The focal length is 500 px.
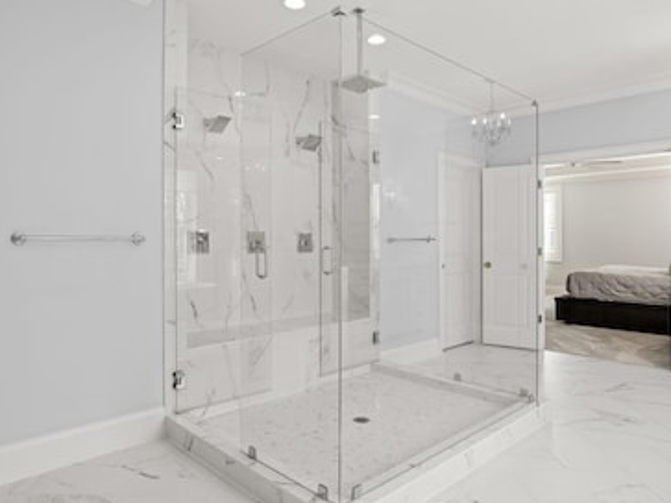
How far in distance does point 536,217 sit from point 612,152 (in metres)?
1.79

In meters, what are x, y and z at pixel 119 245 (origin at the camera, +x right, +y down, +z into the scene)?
(-1.17, -0.04, 2.66)

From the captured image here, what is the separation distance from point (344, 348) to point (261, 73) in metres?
1.67

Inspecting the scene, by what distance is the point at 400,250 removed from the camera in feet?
10.1

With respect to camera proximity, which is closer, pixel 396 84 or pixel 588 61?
pixel 396 84

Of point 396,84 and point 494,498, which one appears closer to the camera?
point 494,498

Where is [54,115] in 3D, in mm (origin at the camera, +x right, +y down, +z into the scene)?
(-1396, -676, 2418)

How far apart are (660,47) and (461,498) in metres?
3.56

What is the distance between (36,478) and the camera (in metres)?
2.34

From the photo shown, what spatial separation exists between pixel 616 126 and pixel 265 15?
3477 millimetres

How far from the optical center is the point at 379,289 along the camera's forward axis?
2.97 meters

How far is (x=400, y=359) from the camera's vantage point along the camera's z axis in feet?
10.9

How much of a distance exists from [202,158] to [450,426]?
90.3 inches

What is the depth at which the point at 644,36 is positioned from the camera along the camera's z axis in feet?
11.6

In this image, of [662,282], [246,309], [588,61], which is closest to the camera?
[246,309]

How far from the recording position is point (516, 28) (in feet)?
11.2

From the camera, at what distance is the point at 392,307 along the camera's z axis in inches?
123

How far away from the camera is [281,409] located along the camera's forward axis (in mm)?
2808

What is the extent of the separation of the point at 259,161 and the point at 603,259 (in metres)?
8.18

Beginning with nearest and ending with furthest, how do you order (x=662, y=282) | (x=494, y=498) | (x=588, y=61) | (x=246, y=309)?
(x=494, y=498) → (x=246, y=309) → (x=588, y=61) → (x=662, y=282)

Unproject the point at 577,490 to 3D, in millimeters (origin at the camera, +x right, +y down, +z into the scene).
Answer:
(1093, 1082, 2306)

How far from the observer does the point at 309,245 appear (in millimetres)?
3162

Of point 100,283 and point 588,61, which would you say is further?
point 588,61
